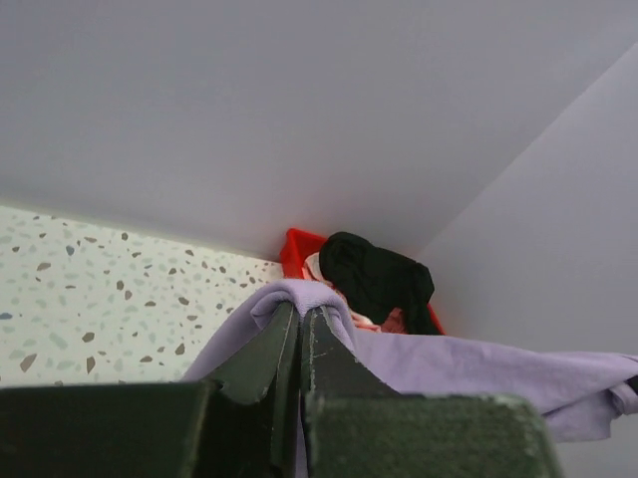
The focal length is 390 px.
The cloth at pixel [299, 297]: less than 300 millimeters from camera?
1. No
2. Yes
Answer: 2
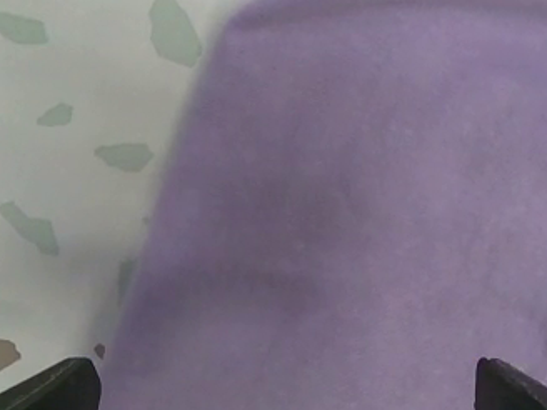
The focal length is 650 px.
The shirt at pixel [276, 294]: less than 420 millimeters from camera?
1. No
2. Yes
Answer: 2
